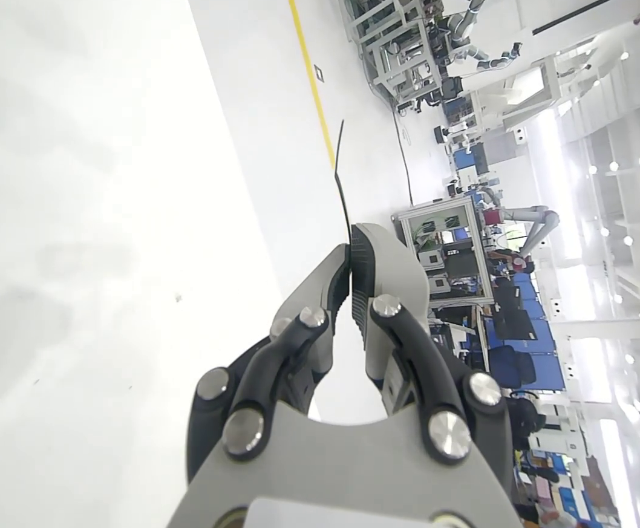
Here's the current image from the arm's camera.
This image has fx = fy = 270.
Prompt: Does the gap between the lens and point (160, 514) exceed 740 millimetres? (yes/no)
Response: no

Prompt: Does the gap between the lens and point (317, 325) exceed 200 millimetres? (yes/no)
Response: no

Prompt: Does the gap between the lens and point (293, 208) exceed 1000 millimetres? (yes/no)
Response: yes

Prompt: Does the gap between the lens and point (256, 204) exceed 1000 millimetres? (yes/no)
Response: yes

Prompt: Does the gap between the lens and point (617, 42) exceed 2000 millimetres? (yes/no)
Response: yes

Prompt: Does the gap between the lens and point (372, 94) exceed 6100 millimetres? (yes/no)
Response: no

